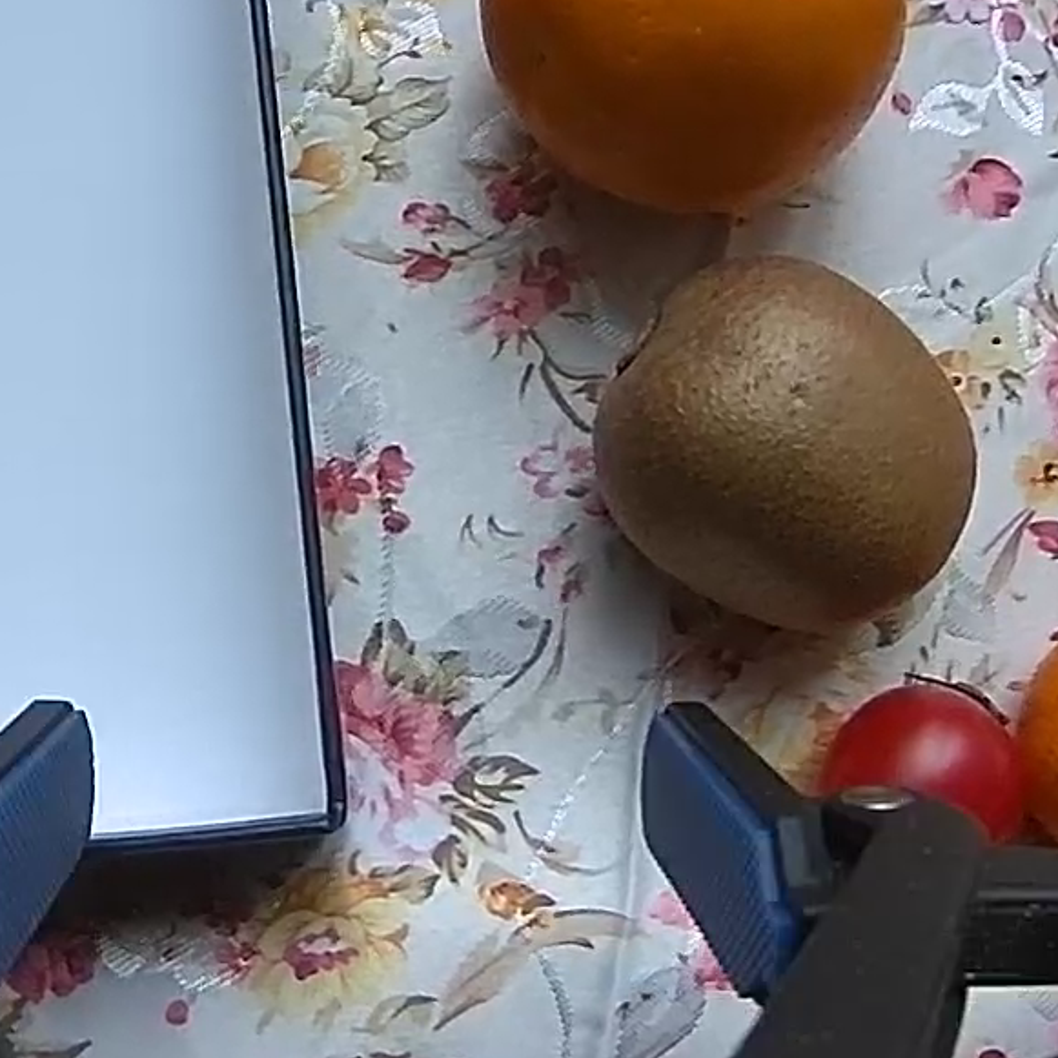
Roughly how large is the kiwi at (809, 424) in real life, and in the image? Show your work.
True size ≈ 4.9 cm
Opposite edges: (697, 591), (887, 309)
Size in the image = √((887 − 697)² + (591 − 309)²) = 340 px
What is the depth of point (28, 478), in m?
0.217
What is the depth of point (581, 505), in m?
0.216
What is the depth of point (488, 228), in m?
0.227
